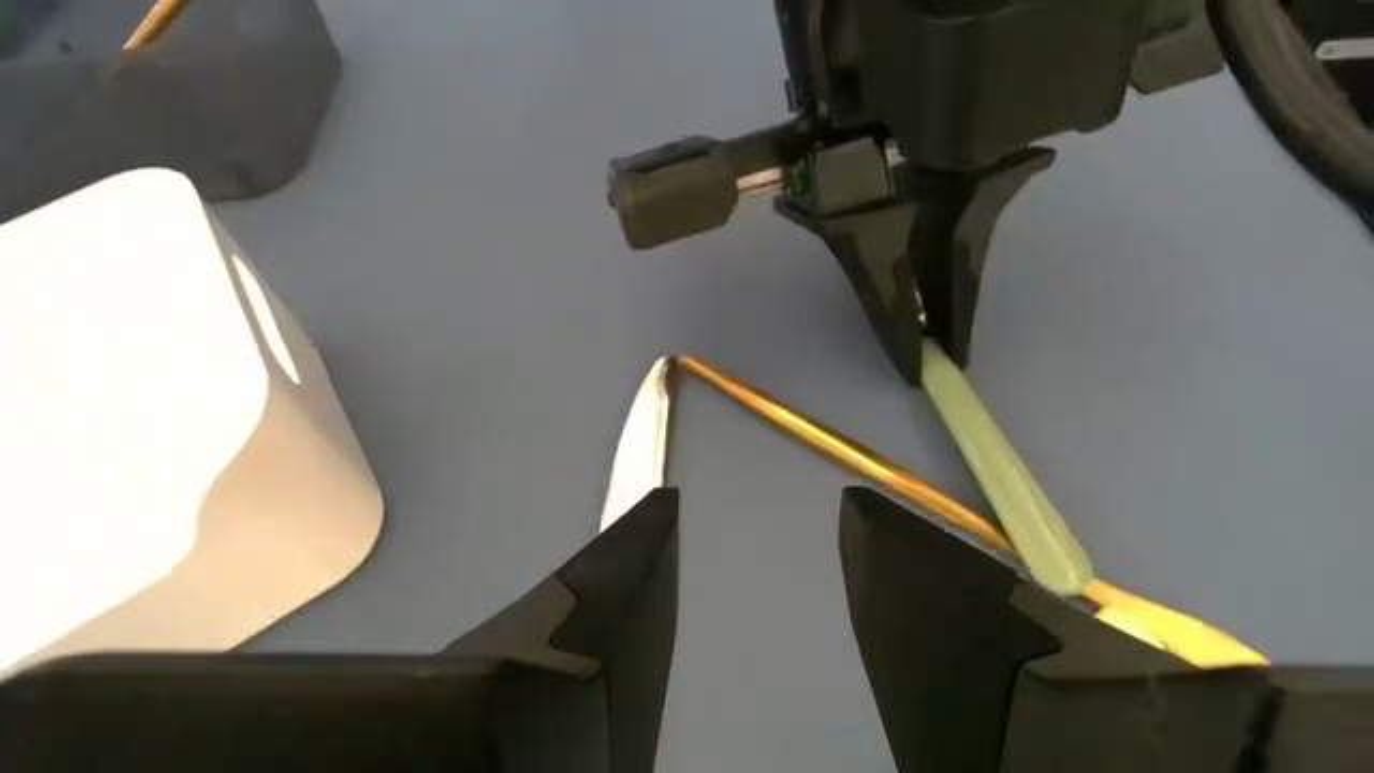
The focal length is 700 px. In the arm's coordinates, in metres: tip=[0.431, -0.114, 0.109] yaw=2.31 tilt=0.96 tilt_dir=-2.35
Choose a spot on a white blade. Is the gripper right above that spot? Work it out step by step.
White blade: at (638, 439)
Where the gripper would land: (759, 683)
Error right in the image ≈ -0.039 m
Error up in the image ≈ 0.080 m
Image right, in the arm's axes = (cos(yaw), sin(yaw)) = (cos(2.31), sin(2.31)) = (-0.674, 0.739)
Image up, in the arm's axes = (-sin(yaw), cos(yaw)) = (-0.739, -0.674)
Move = error right * image right + error up * image up = -0.039 * (-0.674, 0.739) + 0.080 * (-0.739, -0.674) = (-0.033, -0.083) m
New position = tip + move = (0.431, -0.114) + (-0.033, -0.083) = (0.398, -0.197) m
Length of the move = sqrt((-0.033)^2 + (-0.083)^2) = 0.089 m
Lined up (within 0.02 m)? 0.089 >= 0.02, so no
